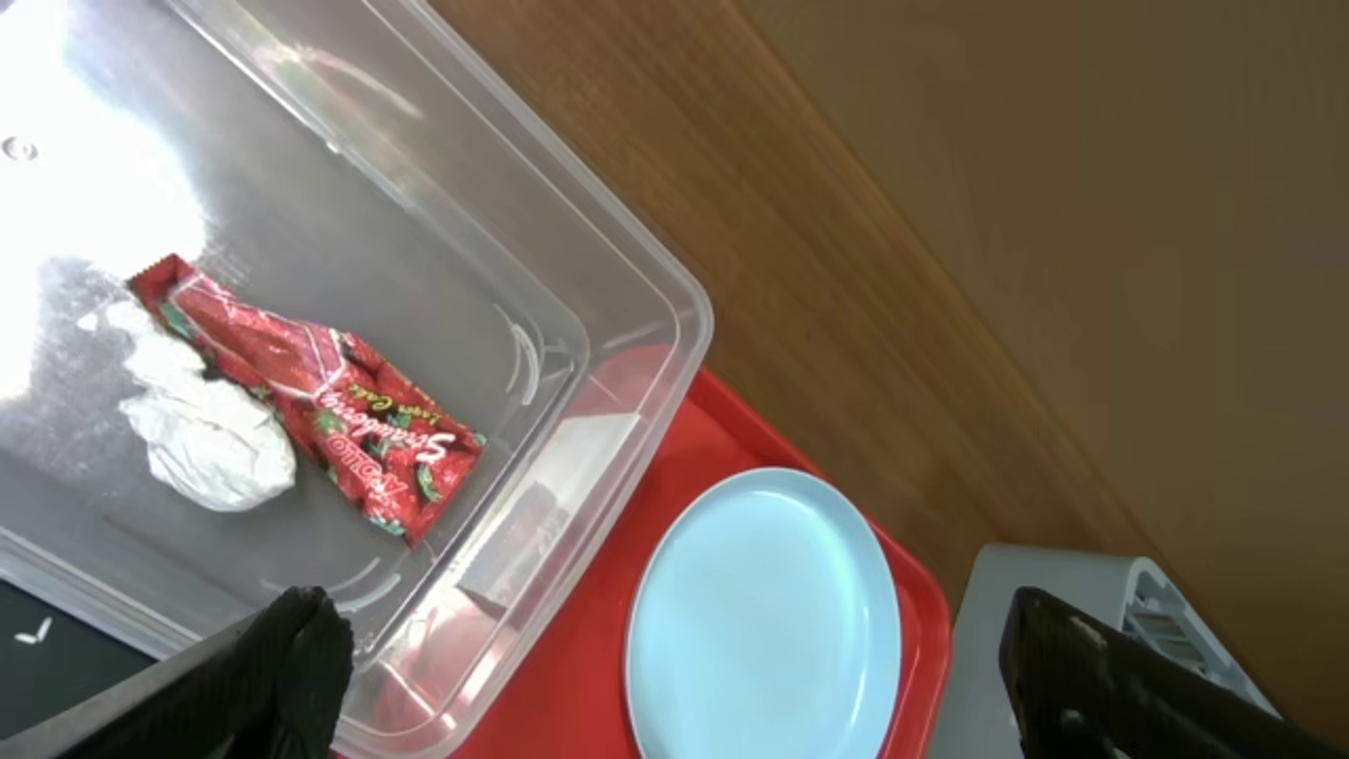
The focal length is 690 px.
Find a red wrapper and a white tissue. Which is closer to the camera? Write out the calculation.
Red wrapper: pixel (395, 452), depth: about 27.4 cm
White tissue: pixel (218, 441), depth: about 22.5 cm
Comparison: 22.5 < 27.4
Answer: white tissue
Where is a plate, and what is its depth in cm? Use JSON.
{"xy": [761, 663], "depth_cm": 37.0}
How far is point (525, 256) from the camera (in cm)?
31.8
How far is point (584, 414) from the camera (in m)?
0.293
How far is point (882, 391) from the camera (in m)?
0.470
